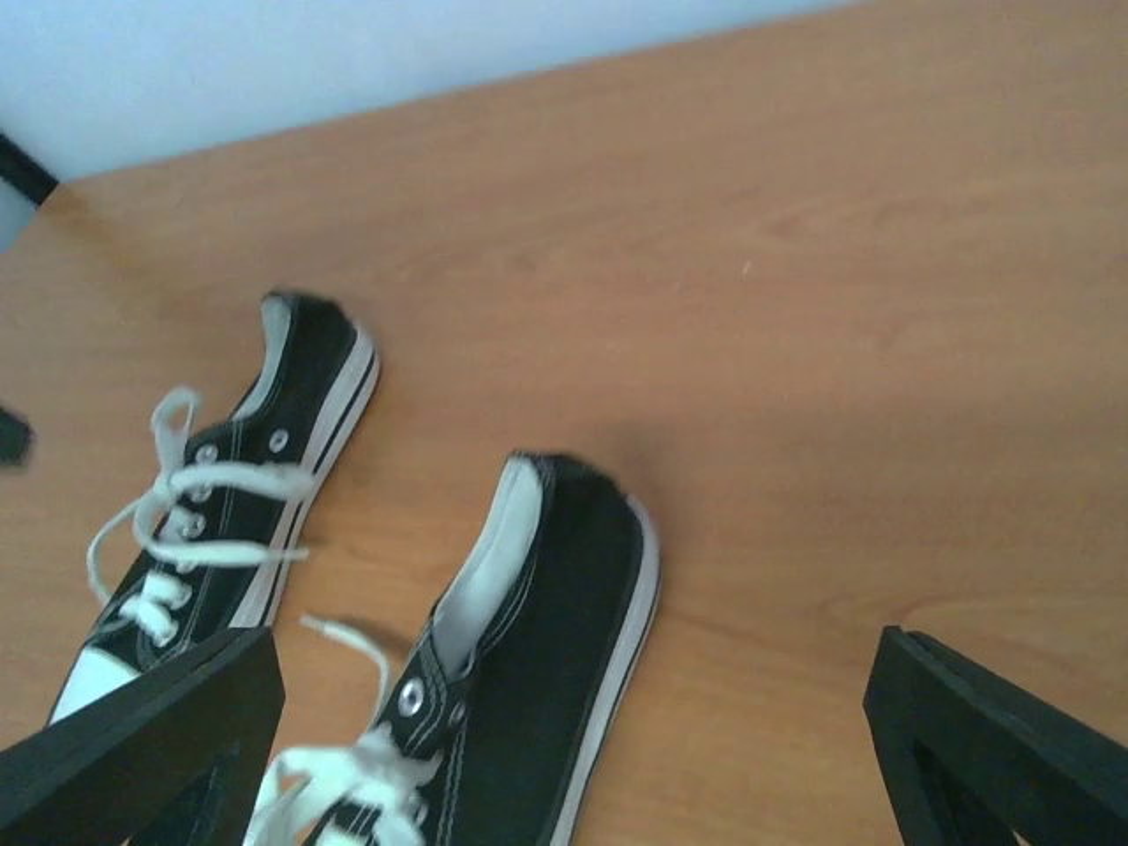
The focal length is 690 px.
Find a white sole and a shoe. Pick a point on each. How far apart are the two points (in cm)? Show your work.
White sole: at (644, 600), depth ≈ 25.4 cm
Shoe: at (221, 515), depth ≈ 33.0 cm
Difference across the image ≈ 19.6 cm
Depth difference = 33.0 − 25.4 = 7.6 cm
Straight-line distance = √(difference across the image² + depth difference²) = √(19.6² + 7.6²) = 21.0 cm
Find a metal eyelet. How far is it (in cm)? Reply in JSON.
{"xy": [409, 704], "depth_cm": 21.9}
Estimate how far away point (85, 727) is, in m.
0.064
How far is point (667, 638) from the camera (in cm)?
26.2
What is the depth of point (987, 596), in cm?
23.1
